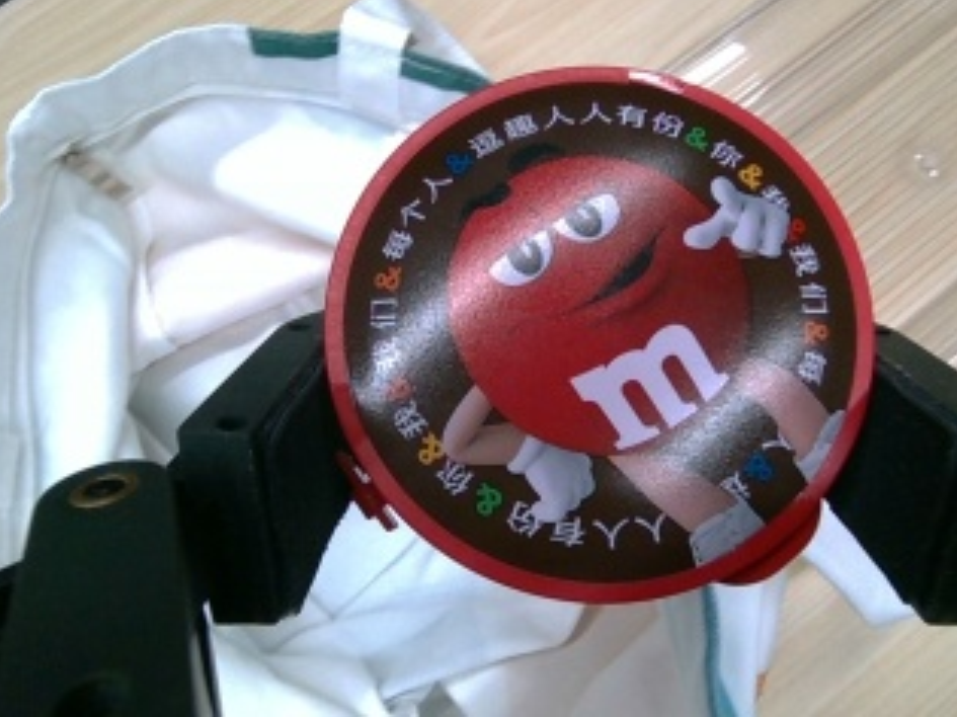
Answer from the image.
Measured across, the round red candy tin comes to 6.9 centimetres.
